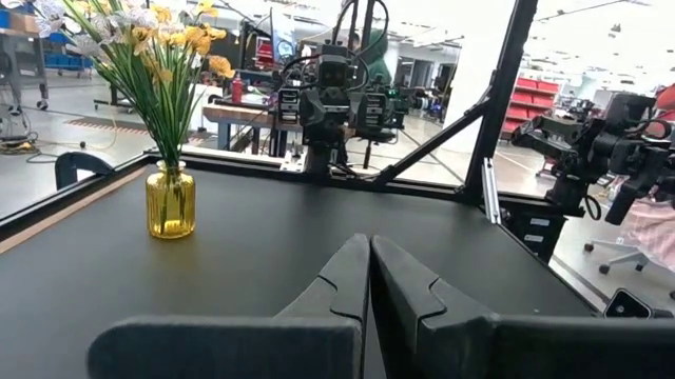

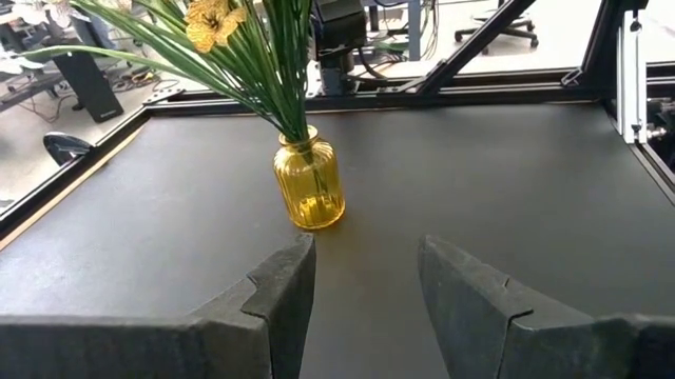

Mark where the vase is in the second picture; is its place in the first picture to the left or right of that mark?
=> left
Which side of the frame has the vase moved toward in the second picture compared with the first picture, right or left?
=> right
